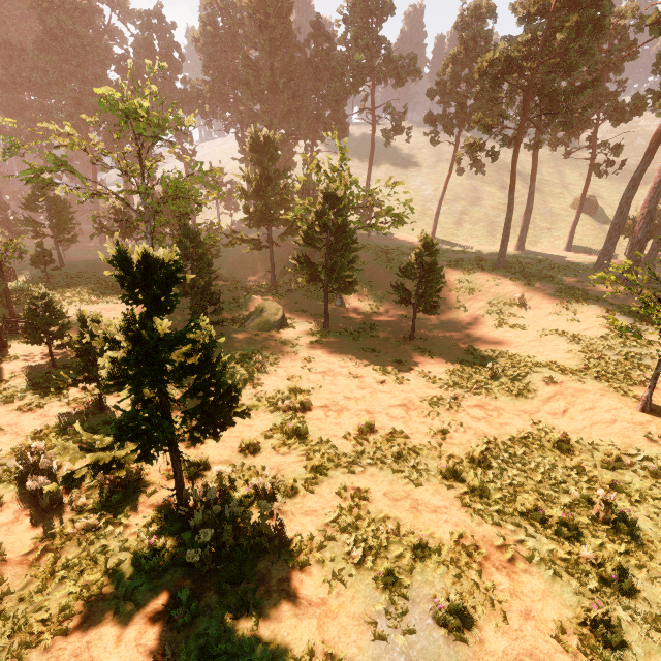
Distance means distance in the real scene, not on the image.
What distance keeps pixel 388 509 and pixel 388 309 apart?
20.2 m

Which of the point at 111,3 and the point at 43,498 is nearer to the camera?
the point at 43,498

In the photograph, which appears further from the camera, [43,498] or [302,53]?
[302,53]

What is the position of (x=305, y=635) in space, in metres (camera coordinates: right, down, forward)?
(-0.42, 5.10, 5.52)

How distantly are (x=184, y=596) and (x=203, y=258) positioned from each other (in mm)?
16878

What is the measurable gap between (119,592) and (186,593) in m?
1.45

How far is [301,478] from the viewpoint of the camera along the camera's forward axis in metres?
8.97

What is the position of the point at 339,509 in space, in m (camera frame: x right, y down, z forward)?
(0.21, 4.28, 7.90)

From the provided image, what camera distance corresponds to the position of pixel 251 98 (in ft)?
140

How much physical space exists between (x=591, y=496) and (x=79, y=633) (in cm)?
1122

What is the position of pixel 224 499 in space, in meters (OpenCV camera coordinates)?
(-2.47, 3.94, 7.71)

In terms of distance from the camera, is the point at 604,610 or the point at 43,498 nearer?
the point at 604,610

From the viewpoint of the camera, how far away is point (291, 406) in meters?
12.6

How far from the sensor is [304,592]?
6160mm

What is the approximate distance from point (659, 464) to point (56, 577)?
14.5 metres

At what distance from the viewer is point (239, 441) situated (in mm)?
10484

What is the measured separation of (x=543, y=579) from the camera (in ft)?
21.4

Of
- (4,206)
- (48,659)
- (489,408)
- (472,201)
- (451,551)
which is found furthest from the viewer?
(472,201)

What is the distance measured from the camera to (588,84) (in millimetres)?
23578

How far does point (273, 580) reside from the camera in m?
6.34

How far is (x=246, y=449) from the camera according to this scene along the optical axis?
394 inches

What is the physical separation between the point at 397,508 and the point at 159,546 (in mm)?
5287

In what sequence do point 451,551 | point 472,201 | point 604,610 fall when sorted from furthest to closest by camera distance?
point 472,201
point 451,551
point 604,610
